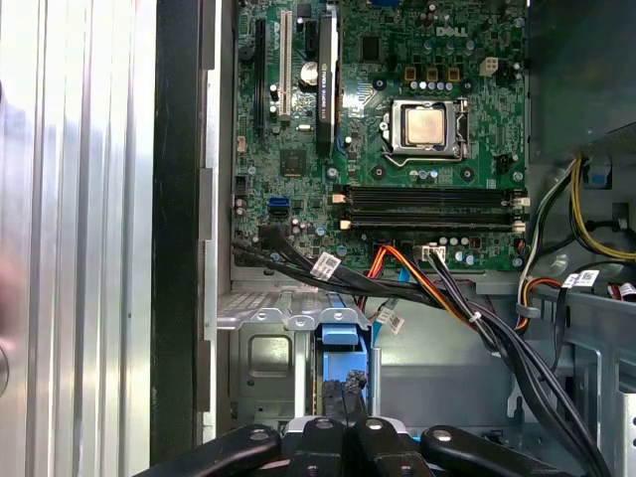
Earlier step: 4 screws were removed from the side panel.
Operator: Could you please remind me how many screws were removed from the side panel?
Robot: 4 screws
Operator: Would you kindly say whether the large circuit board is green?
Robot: Yes, it is green.
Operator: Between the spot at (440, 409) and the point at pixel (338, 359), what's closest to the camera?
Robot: point at pixel (338, 359)
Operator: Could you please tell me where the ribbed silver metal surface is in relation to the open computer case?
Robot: The ribbed silver metal surface is to the left of the open computer case.
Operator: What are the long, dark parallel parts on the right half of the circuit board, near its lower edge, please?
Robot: Memory slots
